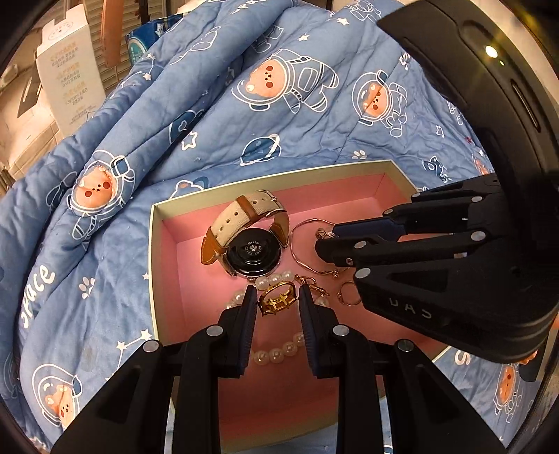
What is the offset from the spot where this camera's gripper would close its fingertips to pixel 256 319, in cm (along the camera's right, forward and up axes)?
(-1.4, 0.2, -2.0)

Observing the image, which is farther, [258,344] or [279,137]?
[279,137]

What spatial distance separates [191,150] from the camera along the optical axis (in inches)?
7.47

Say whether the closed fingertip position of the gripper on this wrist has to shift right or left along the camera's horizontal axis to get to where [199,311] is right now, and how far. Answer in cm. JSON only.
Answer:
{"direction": "left", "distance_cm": 5.4}

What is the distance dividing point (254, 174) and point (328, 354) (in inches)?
6.92

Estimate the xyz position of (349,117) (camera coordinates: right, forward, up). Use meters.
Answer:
(0.085, 0.221, 0.143)

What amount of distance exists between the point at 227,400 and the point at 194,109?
247 millimetres

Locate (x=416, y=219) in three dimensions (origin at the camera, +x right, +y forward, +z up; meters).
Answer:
(0.085, 0.113, 0.010)

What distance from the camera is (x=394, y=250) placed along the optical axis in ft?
0.276

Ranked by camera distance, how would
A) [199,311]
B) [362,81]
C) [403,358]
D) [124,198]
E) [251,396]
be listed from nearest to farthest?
1. [403,358]
2. [251,396]
3. [199,311]
4. [124,198]
5. [362,81]

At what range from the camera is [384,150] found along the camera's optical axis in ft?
0.798

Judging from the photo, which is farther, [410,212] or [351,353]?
[410,212]

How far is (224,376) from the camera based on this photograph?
64mm

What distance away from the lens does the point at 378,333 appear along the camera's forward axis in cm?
13.0

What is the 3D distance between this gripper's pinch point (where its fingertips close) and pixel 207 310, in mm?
51

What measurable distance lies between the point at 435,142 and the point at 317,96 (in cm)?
22.0

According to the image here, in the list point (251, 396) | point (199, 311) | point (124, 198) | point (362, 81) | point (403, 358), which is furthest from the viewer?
point (362, 81)

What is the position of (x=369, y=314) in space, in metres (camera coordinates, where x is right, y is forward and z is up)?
(0.065, 0.137, -0.057)

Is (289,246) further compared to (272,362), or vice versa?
(289,246)

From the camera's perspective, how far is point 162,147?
17.1 cm

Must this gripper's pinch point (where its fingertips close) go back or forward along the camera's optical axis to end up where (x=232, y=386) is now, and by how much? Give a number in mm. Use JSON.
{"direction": "back", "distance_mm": 24}

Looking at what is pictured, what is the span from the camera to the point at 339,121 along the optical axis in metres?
0.222

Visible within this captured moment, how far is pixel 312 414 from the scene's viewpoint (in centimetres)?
9.6

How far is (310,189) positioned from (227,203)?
0.065 metres

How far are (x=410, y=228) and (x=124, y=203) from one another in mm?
234

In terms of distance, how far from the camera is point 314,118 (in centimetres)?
21.4

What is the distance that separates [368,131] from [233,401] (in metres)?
0.305
